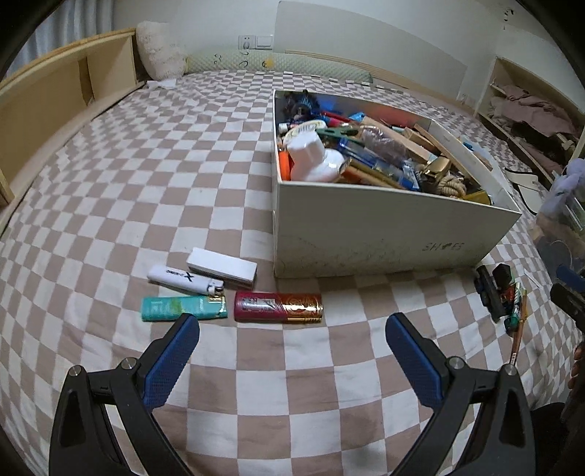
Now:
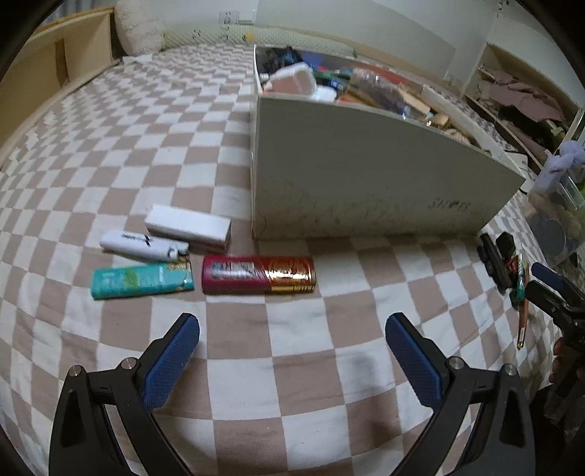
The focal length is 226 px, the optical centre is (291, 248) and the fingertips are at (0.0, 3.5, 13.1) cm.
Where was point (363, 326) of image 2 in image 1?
[358, 349]
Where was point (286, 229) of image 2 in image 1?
[300, 271]
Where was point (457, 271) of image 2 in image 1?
[450, 303]
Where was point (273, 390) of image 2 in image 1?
[284, 395]
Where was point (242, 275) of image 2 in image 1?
[265, 307]
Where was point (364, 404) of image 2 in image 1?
[355, 410]
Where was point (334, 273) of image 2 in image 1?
[338, 307]
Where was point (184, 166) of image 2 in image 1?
[215, 208]
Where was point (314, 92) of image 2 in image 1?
[325, 158]
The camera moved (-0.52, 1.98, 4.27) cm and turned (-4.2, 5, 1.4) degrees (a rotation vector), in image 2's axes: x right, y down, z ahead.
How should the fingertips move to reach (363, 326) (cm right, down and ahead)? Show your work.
Same point in image 1: (358, 349)
Lens distortion: too large to triangulate
Depth by eye ≈ 14.4 cm
Right of the camera ≈ 5.0 cm
Down from the camera ≈ 5.4 cm
From the fingertips = (right, down, depth) − fingertips = (5.0, 5.4, 14.4) − (0.0, 3.5, 13.1) = (5.0, 1.9, 1.3) cm
If I closed now, would that point be between the fingertips? no
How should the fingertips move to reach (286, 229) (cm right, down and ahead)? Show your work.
Same point in image 1: (300, 271)
Lens distortion: small
With the camera's turn undone = (300, 271) rotated by (4.2, -5, -1.4) degrees = (281, 254)
Parallax in y = 254 − 229 = 25 px
Pixels from centre = 254 − 248 = 6 px
Depth = (focal length × move down − pixels from centre × move ahead) / parallax = (226 × 1.98 − 6 × 4.27) / 25 = (447.48 − 25.62) / 25 = 421.86 / 25 = 16.9 cm
Right of the camera = (x − centre x) × depth / focal length = (286 − 291) × 16.9 / 226 = -0.4 cm
Down from the camera = (y − centre y) × depth / focal length = (229 − 248) × 16.9 / 226 = -1.4 cm
From the fingertips = (right, down, depth) − fingertips = (-0.4, -1.4, 16.9) − (0.0, 3.5, 13.1) = (-0.4, -4.9, 3.8) cm
If I closed now, would that point be between the fingertips? no
